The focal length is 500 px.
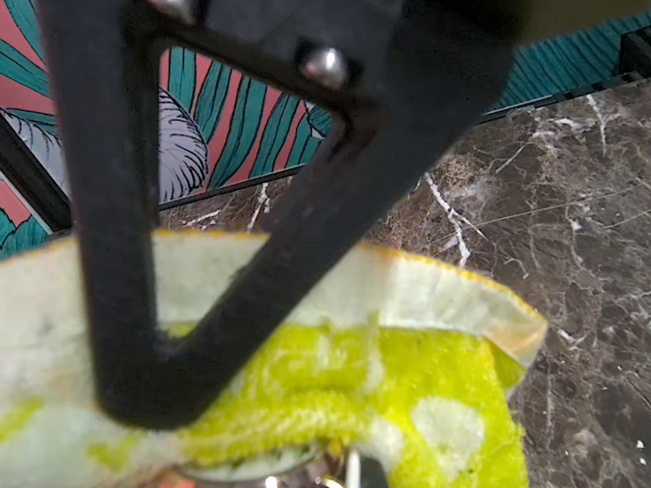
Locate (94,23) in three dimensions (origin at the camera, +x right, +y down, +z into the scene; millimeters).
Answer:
(-25, -22, 53)

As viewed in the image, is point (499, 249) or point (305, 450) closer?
point (305, 450)

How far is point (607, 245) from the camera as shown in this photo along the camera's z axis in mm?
348

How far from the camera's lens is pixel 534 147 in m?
0.446

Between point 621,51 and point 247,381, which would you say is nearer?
point 247,381

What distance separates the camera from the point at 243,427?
0.087 m

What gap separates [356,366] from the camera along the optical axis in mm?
95

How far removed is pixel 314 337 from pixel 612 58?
1.919 feet

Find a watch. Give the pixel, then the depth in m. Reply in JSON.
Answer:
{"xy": [256, 485], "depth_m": 0.088}

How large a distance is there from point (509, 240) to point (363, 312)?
12.56 inches

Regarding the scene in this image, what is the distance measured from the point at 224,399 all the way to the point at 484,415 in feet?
0.189

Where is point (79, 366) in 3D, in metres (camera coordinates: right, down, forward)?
(-0.035, 0.016, 0.076)

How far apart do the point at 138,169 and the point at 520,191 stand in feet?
1.309

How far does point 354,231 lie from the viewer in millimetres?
67

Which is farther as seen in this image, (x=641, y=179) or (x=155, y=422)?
(x=641, y=179)

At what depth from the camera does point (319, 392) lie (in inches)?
3.64

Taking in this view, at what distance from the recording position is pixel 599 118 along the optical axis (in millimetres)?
441

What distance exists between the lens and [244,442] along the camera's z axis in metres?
0.087
